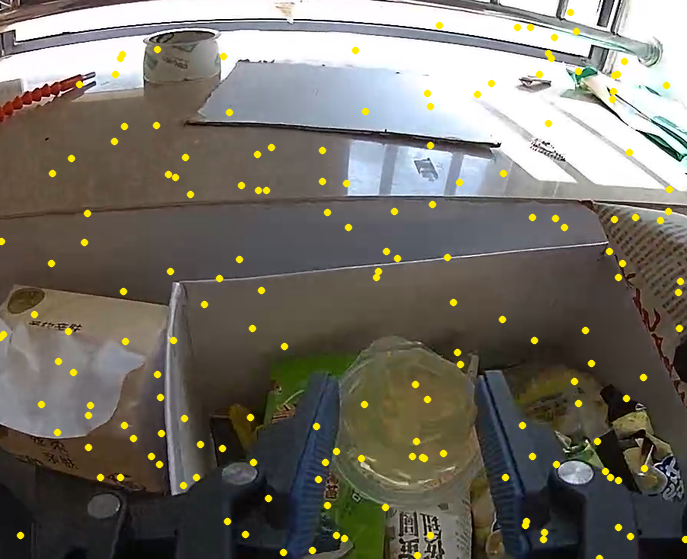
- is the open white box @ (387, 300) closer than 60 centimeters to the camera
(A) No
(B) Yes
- B
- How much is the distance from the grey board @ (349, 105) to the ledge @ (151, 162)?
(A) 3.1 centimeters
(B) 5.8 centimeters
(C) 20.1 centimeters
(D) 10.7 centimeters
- C
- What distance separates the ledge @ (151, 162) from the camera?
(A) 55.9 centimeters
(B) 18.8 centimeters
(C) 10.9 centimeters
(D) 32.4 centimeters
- D
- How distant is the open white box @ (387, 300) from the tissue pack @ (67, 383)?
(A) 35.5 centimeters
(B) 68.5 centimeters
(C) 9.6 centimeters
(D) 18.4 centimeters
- D
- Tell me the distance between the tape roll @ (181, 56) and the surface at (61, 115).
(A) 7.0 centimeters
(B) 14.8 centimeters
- B
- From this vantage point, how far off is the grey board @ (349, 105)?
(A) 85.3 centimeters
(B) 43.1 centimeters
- B
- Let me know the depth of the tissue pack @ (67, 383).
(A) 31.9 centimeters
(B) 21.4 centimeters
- B
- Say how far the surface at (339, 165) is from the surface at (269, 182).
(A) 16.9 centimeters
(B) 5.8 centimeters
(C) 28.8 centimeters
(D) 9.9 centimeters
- B
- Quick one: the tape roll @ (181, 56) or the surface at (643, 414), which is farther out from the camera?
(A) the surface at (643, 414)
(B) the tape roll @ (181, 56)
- B
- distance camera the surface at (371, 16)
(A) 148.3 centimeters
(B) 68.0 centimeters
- B
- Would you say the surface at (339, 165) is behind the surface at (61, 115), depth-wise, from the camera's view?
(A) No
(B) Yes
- A
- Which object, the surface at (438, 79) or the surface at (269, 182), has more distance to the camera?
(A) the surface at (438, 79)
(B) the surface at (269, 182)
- A
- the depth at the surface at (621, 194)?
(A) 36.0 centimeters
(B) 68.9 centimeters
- A
